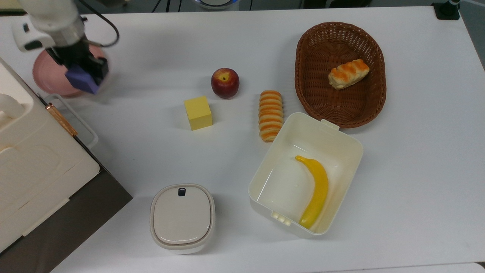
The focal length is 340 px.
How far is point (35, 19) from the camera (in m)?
0.611
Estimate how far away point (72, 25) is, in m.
0.650
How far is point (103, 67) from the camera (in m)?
0.770
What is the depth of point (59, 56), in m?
0.717
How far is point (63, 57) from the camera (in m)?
0.716
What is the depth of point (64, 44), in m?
0.669
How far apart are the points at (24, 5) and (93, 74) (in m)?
0.236
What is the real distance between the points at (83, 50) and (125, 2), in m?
0.159
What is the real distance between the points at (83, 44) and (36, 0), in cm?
15.6
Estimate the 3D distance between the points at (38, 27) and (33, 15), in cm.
3.1
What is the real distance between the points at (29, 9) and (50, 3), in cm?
3.8
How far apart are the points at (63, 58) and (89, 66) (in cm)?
7.8
